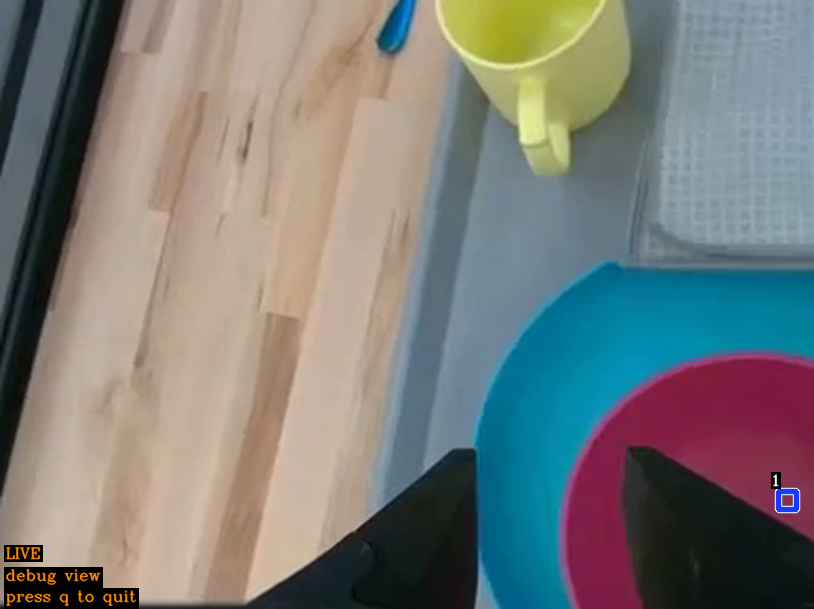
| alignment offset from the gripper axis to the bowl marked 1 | 11.9 cm to the right; 10.7 cm down |
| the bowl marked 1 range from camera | 30.3 cm |
